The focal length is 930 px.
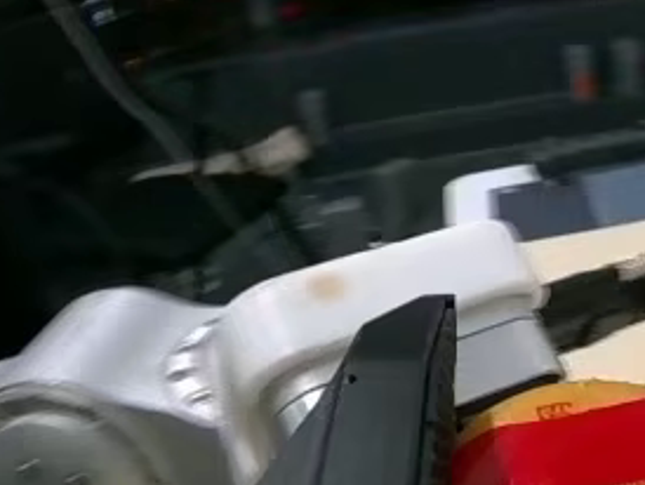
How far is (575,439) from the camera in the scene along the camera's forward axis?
85 millimetres

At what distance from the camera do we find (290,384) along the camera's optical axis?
0.154 meters

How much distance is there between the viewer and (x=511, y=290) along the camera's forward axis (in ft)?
0.512

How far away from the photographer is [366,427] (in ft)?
0.243

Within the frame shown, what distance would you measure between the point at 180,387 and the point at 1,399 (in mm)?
44

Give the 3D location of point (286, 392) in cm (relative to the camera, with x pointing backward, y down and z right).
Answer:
(-15.4, 2.4, -0.5)

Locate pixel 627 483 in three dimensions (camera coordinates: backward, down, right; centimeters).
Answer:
(-7.9, 2.1, 2.6)

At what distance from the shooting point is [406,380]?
79mm

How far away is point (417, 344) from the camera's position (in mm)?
85

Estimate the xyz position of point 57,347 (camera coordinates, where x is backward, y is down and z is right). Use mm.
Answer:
(-257, 26, -67)

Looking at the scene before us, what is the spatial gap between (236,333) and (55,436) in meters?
0.091

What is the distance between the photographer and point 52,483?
0.820 ft

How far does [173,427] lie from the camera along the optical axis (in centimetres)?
23.7

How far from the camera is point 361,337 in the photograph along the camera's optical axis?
0.088 m
